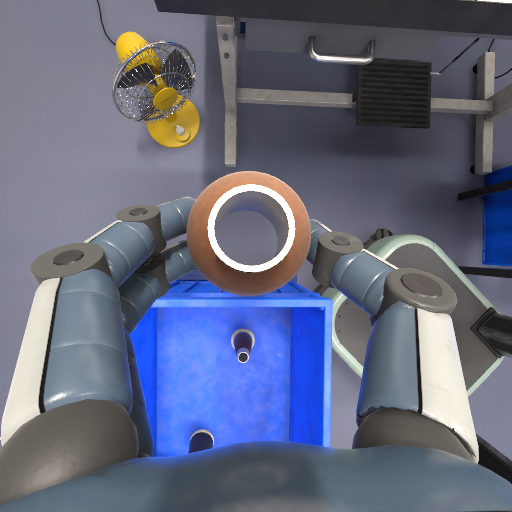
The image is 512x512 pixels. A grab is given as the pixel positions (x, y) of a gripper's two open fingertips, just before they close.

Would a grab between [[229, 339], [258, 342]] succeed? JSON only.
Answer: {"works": false, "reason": "slips"}

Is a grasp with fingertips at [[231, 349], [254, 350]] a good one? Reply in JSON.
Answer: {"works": true}

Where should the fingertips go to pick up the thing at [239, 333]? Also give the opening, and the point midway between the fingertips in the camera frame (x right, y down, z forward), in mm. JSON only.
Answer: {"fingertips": [[228, 348], [258, 347]], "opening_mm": 74, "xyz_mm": [-31, 226, 614]}

